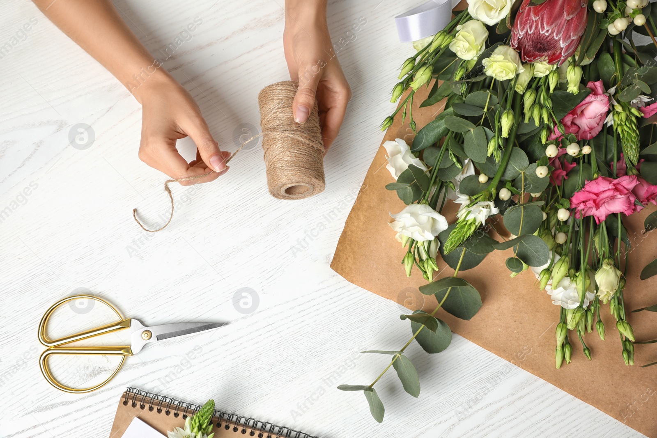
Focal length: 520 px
The extra depth of the spot at (357, 209) over the pink eustoma flower near (605, 198) is 6.7 inches.
In this image, the depth of the gold-handled scissors is roughly 23.2 inches.
The depth at the spot at (283, 50) is 24.6 inches.
The eucalyptus branch near (423, 325) lies at roughly 20.9 inches from the camera.
